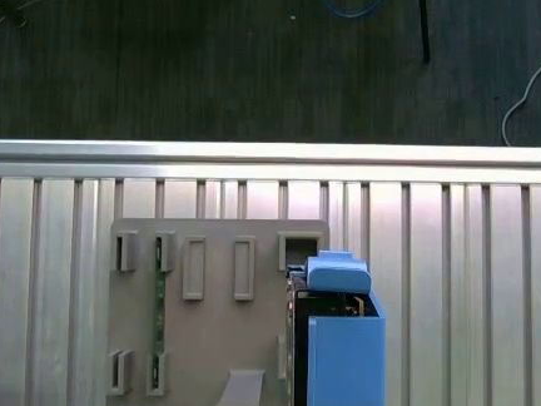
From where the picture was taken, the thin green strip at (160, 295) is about 0.457 m away.
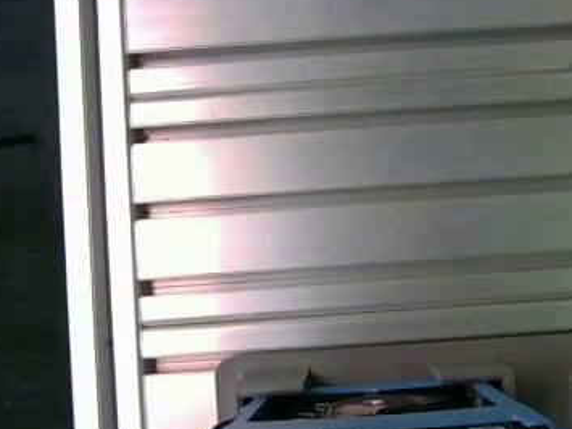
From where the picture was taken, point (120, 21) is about 0.350 m away.
